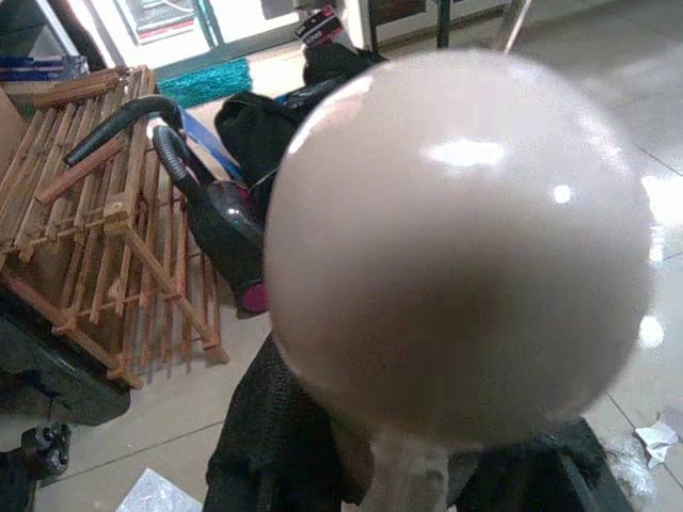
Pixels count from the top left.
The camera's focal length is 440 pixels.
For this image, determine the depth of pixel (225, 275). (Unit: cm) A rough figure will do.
Roughly 97 cm.
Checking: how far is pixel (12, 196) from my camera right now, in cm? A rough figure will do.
Roughly 74 cm.
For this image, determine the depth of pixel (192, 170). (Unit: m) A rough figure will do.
Roughly 0.94 m.
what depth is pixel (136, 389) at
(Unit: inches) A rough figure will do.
Roughly 38 in.
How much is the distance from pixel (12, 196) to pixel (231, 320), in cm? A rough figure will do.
Roughly 50 cm.
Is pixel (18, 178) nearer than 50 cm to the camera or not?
No.
